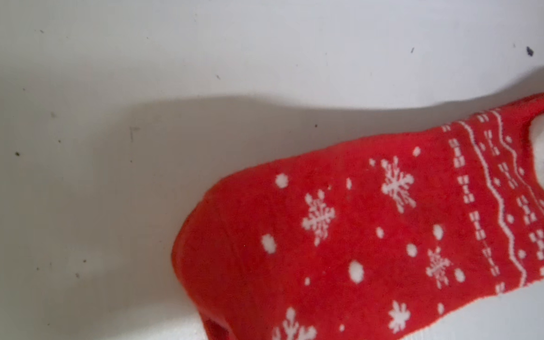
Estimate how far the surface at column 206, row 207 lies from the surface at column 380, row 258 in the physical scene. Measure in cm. ~7.8 cm
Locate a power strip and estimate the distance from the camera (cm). Not visible
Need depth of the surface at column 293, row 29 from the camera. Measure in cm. ~14.6 cm
